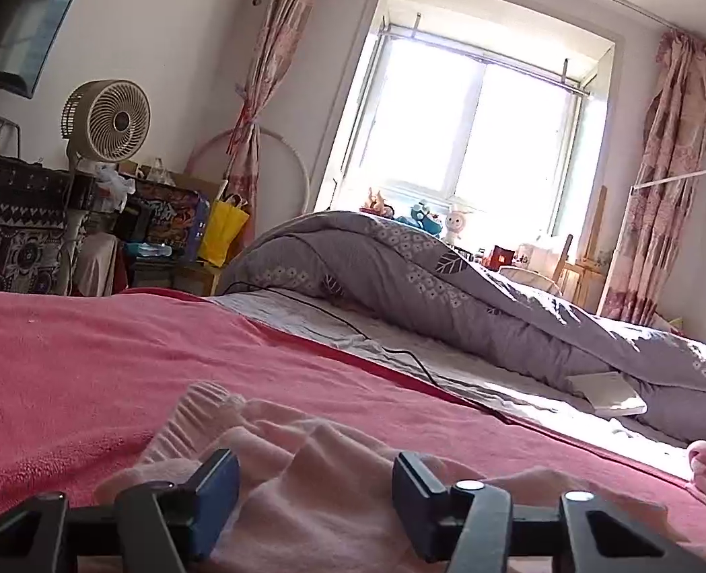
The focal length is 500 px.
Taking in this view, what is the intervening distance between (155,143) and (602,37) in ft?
8.52

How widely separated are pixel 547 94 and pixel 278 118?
1871mm

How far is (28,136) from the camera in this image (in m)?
1.42

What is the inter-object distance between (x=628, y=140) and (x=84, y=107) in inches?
104.28

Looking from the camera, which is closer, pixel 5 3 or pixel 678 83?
pixel 5 3

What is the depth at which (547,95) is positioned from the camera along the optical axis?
3.15 metres

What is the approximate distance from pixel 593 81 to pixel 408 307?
8.852 ft

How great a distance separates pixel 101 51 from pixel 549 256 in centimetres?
237.8

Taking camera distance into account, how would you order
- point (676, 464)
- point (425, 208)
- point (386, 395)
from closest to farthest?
point (386, 395), point (676, 464), point (425, 208)

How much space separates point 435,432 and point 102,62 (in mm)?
1951

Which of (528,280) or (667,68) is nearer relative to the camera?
(528,280)

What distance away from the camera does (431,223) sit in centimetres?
324.1

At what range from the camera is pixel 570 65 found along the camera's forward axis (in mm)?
2995

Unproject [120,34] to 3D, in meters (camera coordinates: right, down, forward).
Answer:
(-0.917, -1.060, 1.710)

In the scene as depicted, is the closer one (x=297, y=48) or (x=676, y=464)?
(x=676, y=464)

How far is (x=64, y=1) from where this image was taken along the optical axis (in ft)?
3.98

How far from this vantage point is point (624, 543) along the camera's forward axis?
0.07 metres

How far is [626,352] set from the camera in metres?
1.05

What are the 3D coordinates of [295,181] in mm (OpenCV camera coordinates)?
(-305, -571, 2664)

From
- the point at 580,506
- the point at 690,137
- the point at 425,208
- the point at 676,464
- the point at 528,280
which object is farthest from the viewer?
the point at 425,208

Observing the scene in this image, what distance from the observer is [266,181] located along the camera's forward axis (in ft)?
8.72

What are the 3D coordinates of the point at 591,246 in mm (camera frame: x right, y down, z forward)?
(1279, -241, 2490)

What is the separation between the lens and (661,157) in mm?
2287
